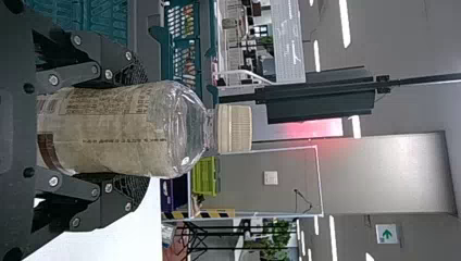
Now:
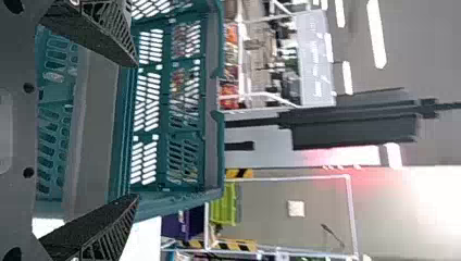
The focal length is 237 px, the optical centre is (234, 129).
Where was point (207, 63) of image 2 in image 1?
[201, 44]
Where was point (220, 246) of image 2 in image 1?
[201, 215]
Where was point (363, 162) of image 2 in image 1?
[329, 134]
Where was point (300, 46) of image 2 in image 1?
[275, 25]
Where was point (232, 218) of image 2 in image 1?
[213, 189]
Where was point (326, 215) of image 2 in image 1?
[297, 182]
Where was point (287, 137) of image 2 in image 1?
[263, 112]
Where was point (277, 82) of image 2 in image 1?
[250, 60]
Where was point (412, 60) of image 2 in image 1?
[374, 40]
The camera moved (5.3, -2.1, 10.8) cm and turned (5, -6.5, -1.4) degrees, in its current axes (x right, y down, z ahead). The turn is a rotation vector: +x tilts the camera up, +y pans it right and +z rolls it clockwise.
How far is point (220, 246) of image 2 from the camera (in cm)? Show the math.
Same point in image 1: (201, 215)
Lens distortion: small
Without the rotation = (201, 215) rotated by (-5, 6.5, 1.4) degrees = (225, 238)
Disparity in y = 238 − 246 = -8 px, too small to triangulate
Estimated depth ≈ 211.4 cm
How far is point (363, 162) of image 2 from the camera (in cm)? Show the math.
Same point in image 1: (329, 134)
Lens distortion: small
Without the rotation = (329, 134) rotated by (-5, 6.5, 1.4) degrees = (362, 158)
Disparity in y = 158 − 162 = -4 px, too small to triangulate
Estimated depth ≈ 201.7 cm
